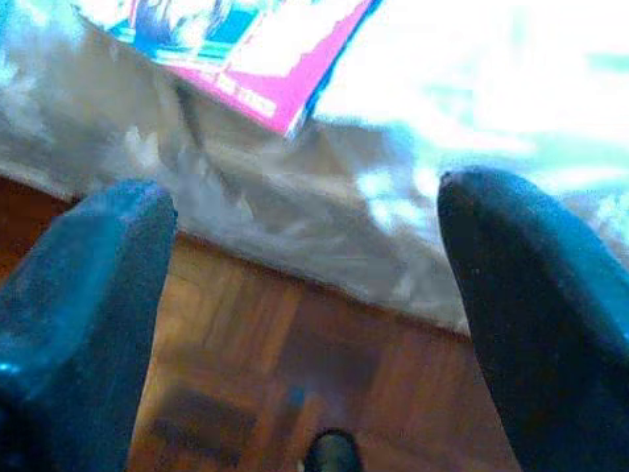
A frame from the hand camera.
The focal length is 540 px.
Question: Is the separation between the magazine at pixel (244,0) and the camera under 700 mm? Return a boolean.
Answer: true

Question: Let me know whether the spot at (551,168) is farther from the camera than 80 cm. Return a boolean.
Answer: false

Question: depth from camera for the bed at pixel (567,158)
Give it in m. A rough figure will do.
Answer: 0.30 m.

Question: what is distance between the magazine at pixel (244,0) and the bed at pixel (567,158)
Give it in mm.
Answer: Just about 206 mm.

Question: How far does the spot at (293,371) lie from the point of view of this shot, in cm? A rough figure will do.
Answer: Somewhere near 70 cm.

